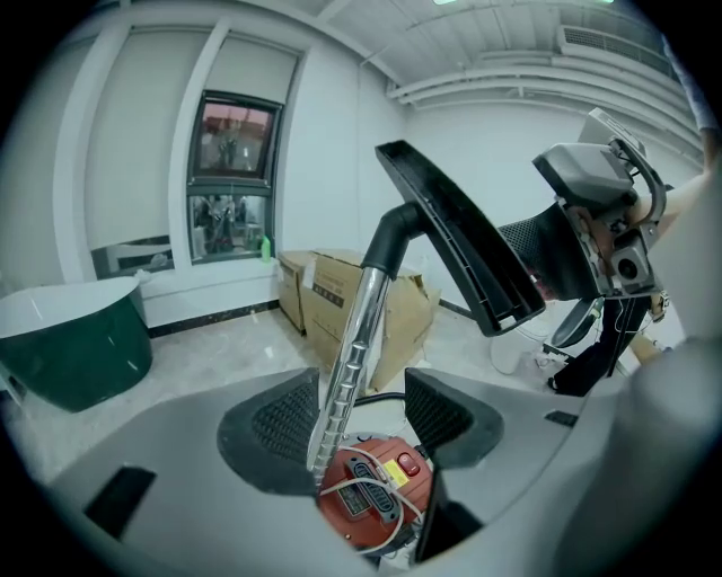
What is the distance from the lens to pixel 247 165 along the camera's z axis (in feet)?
3.699

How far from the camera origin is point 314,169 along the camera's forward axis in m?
1.273

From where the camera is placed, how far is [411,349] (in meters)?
1.018

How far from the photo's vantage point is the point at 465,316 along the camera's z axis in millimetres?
1805

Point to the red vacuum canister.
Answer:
(372, 497)

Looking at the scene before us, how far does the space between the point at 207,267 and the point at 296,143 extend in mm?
1246

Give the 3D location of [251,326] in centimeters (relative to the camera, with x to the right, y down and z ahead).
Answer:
(-89.7, 32.5, 118.7)

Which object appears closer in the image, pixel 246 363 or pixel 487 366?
pixel 246 363

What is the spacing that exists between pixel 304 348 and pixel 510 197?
2269 millimetres

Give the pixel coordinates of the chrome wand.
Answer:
(351, 351)

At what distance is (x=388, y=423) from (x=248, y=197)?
6.262 ft

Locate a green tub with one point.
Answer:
(68, 339)

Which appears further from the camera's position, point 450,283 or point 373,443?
point 450,283

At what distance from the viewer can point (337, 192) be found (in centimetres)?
151.0

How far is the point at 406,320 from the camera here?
2.479 feet

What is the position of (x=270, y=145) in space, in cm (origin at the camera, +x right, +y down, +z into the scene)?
(-84.7, -125.6, 116.1)

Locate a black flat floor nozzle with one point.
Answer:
[463, 254]

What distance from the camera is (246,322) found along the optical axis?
3.973 ft

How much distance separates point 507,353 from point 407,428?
93.1 centimetres

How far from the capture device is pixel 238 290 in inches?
47.08

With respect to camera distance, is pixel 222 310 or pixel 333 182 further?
pixel 333 182
